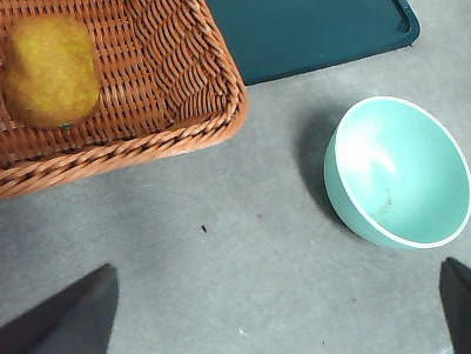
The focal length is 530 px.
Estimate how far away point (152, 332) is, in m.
0.324
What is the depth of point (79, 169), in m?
0.288
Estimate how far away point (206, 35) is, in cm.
35.9
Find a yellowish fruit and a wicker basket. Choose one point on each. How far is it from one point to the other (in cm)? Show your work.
Yellowish fruit: at (51, 71), depth ≈ 30.6 cm
Wicker basket: at (192, 29), depth ≈ 36.7 cm
Difference in the image plane ≈ 7.9 cm
Depth difference = 36.7 - 30.6 = 6.1 cm
Distance = √(difference in the image plane² + depth difference²) = √(7.9² + 6.1²) = 10.0 cm
